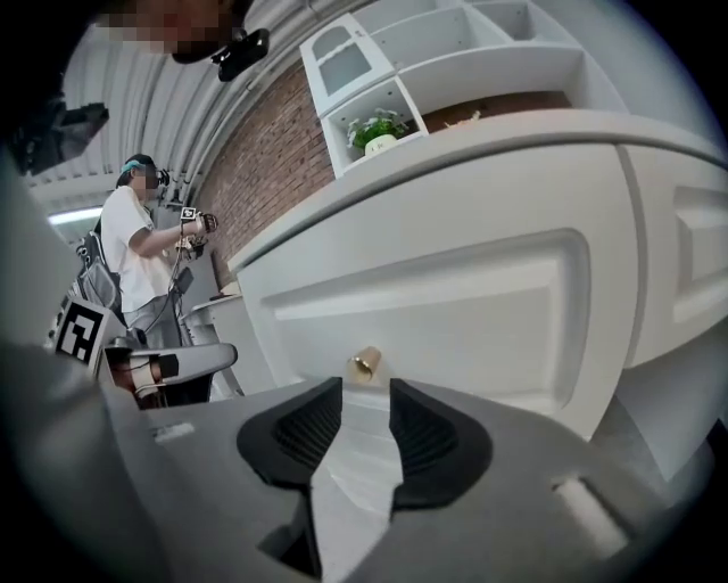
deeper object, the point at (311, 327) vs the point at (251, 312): The point at (251, 312)
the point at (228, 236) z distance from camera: 1438 millimeters
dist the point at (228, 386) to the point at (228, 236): 1426 millimeters
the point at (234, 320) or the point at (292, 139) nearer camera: The point at (234, 320)
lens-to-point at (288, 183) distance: 945 millimeters
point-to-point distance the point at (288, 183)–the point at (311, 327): 1170 millimeters
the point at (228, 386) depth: 815 millimeters
